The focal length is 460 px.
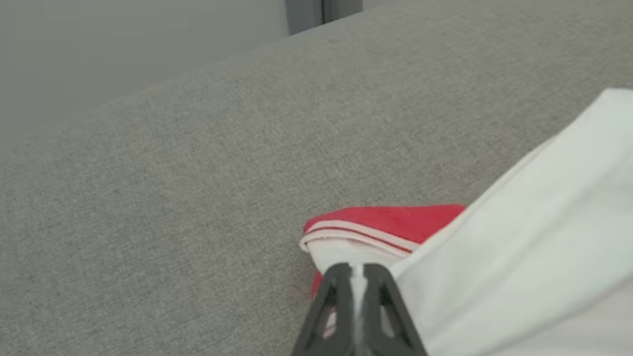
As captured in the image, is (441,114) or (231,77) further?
(231,77)

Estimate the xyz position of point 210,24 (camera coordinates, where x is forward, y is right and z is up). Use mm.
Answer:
(615, -128, 187)

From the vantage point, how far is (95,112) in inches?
11.94

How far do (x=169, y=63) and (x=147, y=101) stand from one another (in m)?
0.349

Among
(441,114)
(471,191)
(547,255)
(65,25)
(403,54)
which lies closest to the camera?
(547,255)

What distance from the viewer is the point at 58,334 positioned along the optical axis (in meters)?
0.199

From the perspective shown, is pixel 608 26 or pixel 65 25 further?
pixel 65 25

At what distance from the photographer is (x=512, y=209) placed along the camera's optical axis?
13.7 cm

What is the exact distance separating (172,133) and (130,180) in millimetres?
38

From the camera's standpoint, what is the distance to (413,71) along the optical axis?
0.940ft

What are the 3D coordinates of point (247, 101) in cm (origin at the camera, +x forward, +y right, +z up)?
(28.6, -3.9, 4.4)

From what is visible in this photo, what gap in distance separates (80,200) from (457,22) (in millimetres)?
257

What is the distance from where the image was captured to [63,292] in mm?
212

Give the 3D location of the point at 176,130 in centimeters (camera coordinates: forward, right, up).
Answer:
(27.7, -7.8, 2.6)

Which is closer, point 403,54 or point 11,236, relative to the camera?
point 11,236

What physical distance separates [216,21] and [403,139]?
0.438 m

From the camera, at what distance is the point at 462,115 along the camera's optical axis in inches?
10.02

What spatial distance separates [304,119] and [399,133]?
0.179 feet

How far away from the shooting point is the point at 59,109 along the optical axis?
60.0 centimetres

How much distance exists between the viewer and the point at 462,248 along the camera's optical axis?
0.437ft

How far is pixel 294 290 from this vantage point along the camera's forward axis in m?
0.197

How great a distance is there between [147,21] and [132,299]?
17.89 inches

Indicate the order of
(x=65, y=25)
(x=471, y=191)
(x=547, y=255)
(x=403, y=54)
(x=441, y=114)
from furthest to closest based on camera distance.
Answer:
(x=65, y=25) > (x=403, y=54) > (x=441, y=114) > (x=471, y=191) > (x=547, y=255)
